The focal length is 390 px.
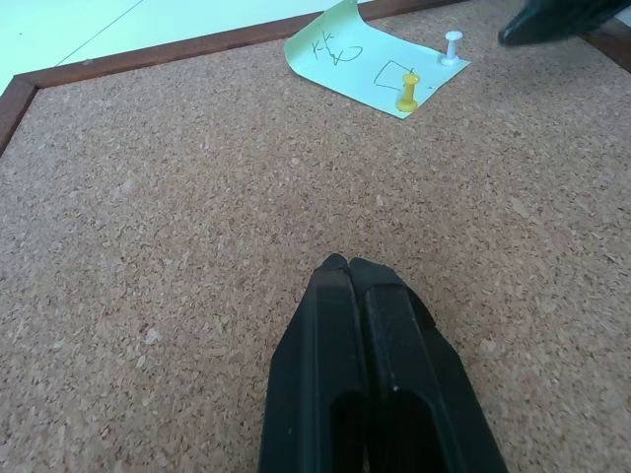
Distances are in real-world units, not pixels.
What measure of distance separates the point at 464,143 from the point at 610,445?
0.10m

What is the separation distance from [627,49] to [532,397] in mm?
154

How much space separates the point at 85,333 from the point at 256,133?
0.302 feet

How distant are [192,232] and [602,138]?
0.14m

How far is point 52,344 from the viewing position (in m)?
0.11

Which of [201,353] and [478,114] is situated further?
[478,114]

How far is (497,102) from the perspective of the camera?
14.7 cm

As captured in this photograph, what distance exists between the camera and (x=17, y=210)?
0.474 ft

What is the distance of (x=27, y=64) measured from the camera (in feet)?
0.82

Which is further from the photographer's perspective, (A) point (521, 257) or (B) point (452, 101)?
(B) point (452, 101)

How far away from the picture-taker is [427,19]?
0.20 meters

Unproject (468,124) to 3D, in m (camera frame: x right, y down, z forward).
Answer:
(0.057, -0.042, 0.141)

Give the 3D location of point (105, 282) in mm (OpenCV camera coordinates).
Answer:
(-63, 13, 118)

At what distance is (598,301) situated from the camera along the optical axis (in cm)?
9.4

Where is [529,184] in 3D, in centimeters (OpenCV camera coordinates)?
(6.7, -1.7, 12.0)

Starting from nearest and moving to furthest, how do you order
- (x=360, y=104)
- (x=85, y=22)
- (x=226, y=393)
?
(x=226, y=393) → (x=360, y=104) → (x=85, y=22)

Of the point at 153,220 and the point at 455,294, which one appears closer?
the point at 455,294

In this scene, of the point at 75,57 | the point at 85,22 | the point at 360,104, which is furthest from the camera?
the point at 85,22

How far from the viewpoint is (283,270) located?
0.11 meters

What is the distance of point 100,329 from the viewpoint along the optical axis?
0.11 meters

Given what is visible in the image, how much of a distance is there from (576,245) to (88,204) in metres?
0.16

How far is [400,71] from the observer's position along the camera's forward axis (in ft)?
0.55

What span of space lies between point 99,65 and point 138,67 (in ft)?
0.08
